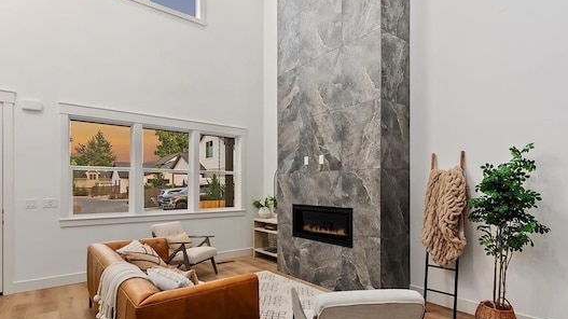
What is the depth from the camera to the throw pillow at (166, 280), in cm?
226.4
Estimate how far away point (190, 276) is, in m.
2.992
